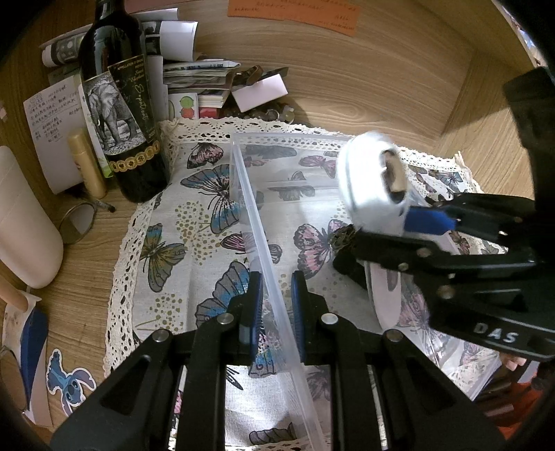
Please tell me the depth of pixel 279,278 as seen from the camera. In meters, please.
0.174 meters
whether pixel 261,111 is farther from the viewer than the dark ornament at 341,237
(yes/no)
Yes
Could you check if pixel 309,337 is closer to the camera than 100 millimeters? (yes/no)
Yes
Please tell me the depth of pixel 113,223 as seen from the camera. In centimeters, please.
19.4 centimeters
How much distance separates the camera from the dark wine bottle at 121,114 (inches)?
5.3 inches
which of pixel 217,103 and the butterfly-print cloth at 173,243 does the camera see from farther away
Pixel 217,103
